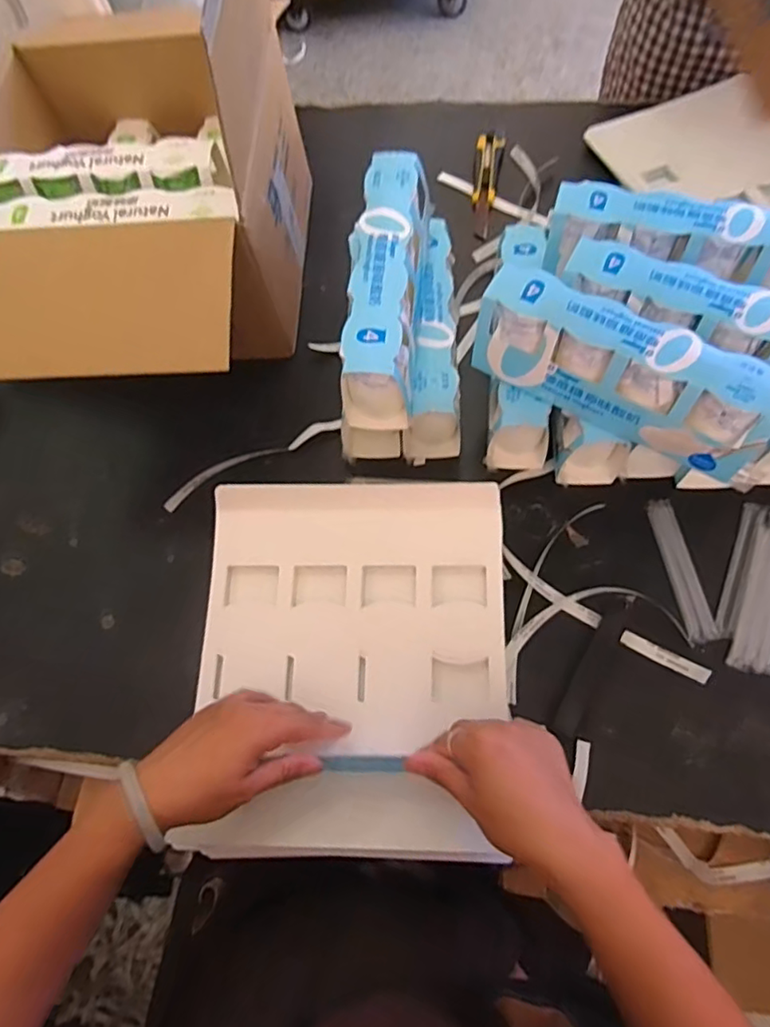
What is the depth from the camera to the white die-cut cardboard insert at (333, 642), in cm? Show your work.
Opposite edges: (337, 484), (337, 855)
Actual size across the view ≈ 32.7 cm
Size in the image = 855 − 484 = 371 px
Focal length ≈ 590 px
Depth = focal length × actual size / size in the image = 590 × 32.7 / 371 = 52.0 cm
